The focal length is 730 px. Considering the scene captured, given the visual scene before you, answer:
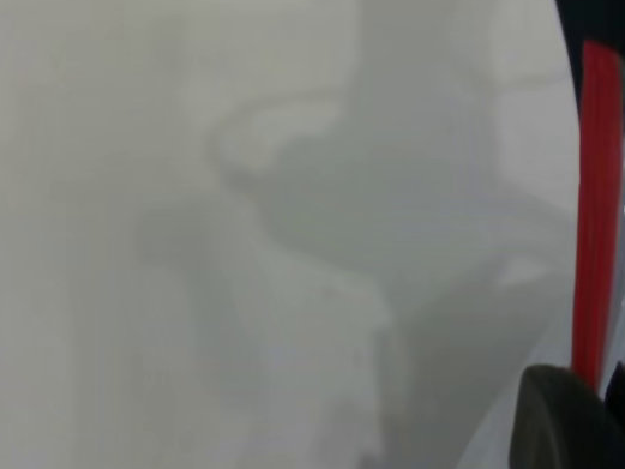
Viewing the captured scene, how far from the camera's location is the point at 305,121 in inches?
12.26

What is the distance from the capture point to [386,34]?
32.1 cm

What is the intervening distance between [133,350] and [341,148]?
4.65 inches

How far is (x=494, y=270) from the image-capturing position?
0.297 metres

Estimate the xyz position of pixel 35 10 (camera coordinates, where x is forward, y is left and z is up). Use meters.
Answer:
(0.320, 0.118, 0.096)

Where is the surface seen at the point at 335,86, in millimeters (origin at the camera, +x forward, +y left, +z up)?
(315, -10, 63)

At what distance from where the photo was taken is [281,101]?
31.4 centimetres

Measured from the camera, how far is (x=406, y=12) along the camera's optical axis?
1.063ft

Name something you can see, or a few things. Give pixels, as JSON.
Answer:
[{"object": "red zipper", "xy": [596, 203]}]

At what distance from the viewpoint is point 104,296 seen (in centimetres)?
29.2

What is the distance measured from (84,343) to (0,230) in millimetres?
58

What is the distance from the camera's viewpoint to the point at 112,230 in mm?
298

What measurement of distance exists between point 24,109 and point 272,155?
0.346ft

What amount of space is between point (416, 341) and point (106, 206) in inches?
5.39

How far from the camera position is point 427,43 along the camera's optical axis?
1.051ft
